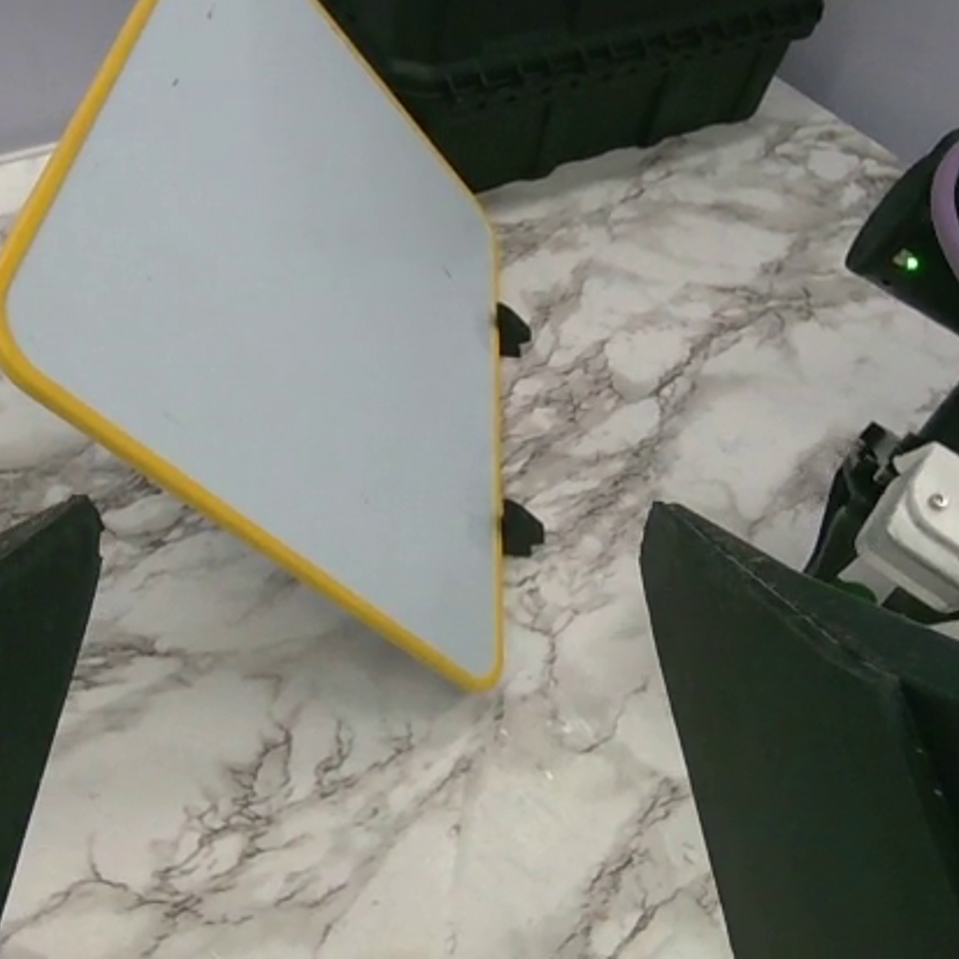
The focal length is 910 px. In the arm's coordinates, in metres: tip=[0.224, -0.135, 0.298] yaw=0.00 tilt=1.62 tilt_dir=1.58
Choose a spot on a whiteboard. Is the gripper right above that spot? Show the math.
Whiteboard: pixel (240, 284)
Spot straight below the gripper: (317, 946)
Error right in the picture ≈ -0.049 m
Error up in the picture ≈ 0.199 m
Picture right, in the arm's axes = (cos(yaw), sin(yaw)) = (cos(0.00), sin(0.00)) = (1.000, 0.000)
Picture up, in the arm's axes = (-sin(yaw), cos(yaw)) = (0.000, 1.000)
Move = error right × picture right + error up × picture up = -0.049 × (1.000, 0.000) + 0.199 × (0.000, 1.000) = (-0.049, 0.199) m
Goal = tip + move = (0.224, -0.135) + (-0.049, 0.199) = (0.175, 0.064) m
Length of the move = √((-0.049)² + 0.199²) = 0.205 m
Lined up (within 0.02 m)? 0.205 ≥ 0.02, so no
